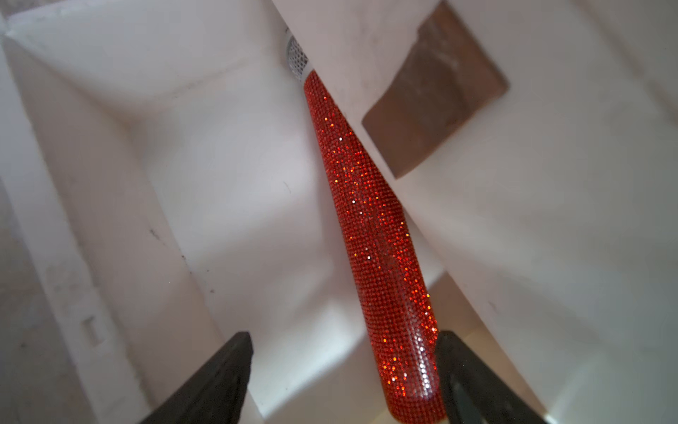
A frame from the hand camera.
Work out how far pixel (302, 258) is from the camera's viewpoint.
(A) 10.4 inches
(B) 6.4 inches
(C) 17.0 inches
B
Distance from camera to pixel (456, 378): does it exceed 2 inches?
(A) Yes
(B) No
A
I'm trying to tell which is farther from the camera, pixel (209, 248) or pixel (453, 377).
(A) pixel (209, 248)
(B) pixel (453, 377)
A
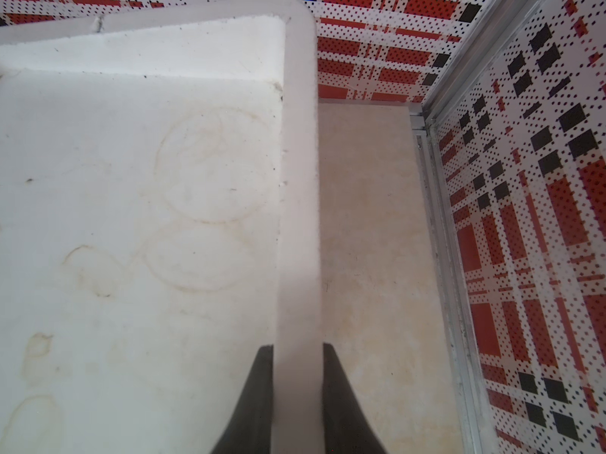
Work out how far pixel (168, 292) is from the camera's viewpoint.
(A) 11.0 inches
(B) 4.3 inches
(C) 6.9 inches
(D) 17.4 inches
B
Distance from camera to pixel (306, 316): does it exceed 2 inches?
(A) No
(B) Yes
B
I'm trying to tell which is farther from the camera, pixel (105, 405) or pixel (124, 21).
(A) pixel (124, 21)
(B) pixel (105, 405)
A
